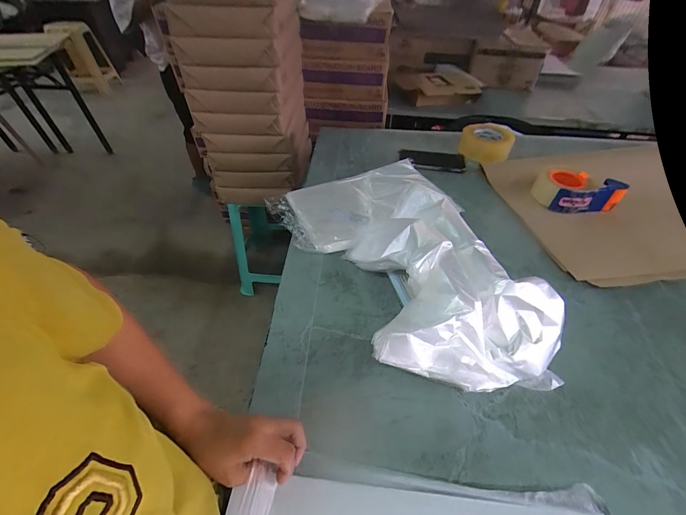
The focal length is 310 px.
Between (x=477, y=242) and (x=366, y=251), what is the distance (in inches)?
7.31

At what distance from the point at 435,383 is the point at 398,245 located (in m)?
0.201

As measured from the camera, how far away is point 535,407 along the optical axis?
40.4 cm

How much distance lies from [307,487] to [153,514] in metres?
0.195

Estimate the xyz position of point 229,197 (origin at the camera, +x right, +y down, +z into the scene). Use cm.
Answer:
(-42.8, -22.7, 117.3)

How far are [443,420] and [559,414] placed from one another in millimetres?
153

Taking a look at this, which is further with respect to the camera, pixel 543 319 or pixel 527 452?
pixel 543 319

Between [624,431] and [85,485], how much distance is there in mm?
545

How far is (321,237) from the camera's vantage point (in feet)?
1.938

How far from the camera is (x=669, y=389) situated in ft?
1.425

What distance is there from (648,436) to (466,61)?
2.229 meters

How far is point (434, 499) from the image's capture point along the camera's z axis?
0.322 m

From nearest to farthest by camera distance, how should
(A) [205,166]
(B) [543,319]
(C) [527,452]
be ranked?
(C) [527,452], (B) [543,319], (A) [205,166]

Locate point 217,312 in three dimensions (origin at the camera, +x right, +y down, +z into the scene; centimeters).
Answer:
(-63.7, 28.0, 157.8)

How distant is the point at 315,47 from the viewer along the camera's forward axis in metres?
1.389

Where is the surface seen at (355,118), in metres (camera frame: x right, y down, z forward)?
(0.061, -0.670, 1.506)

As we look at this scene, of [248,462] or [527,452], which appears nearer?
[248,462]

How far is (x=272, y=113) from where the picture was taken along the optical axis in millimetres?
1022

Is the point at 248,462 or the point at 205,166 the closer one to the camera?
the point at 248,462

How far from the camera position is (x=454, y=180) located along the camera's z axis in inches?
31.53

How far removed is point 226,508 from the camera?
30.1 cm

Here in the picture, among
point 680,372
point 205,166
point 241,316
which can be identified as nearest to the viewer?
point 680,372

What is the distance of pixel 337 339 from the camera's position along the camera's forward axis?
46.7 centimetres
